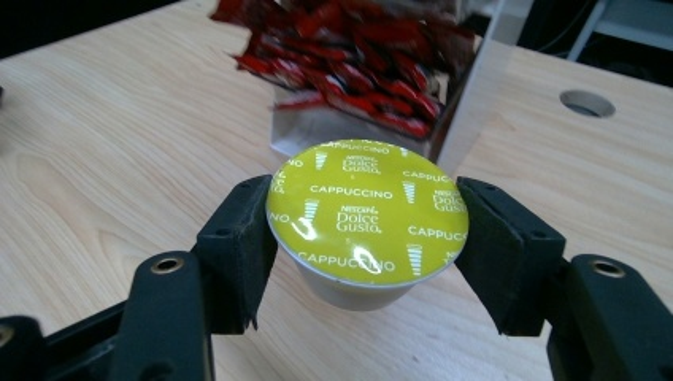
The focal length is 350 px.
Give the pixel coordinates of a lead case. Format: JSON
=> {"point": null}
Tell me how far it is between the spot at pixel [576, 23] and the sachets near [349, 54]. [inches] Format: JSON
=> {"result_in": 74.8}
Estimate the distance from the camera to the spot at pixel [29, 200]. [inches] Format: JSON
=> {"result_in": 9.7}
